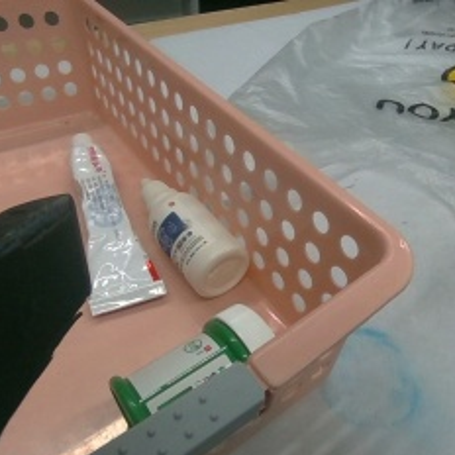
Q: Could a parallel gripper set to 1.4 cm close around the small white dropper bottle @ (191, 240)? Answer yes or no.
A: no
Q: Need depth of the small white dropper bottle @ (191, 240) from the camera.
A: 19.7 cm
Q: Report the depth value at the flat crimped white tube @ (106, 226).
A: 21.8 cm
